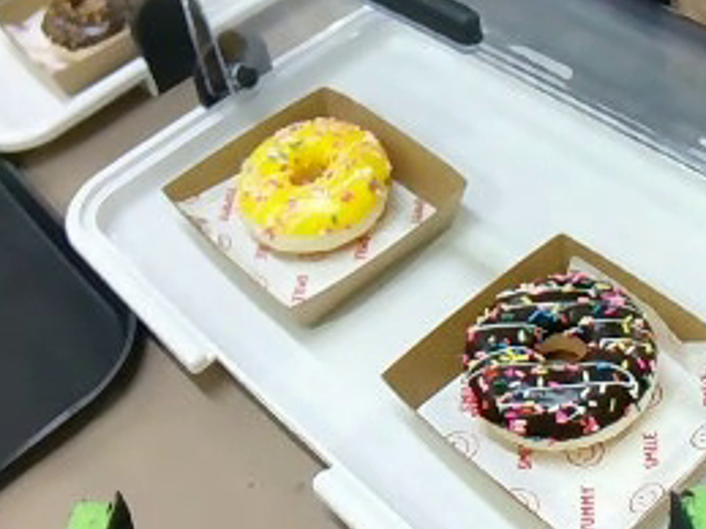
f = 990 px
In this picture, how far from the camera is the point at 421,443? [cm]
approximately 48 cm

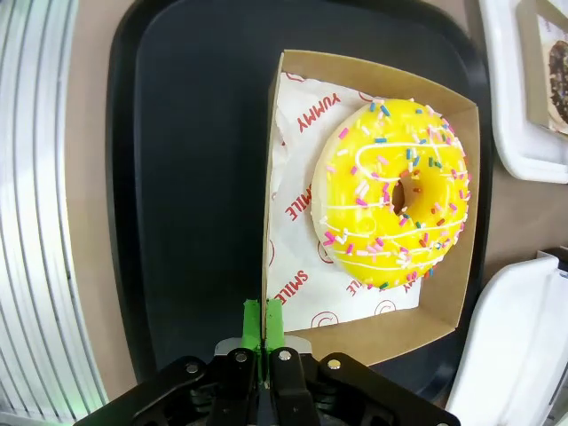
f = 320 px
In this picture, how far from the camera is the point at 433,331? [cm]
approximately 17 cm

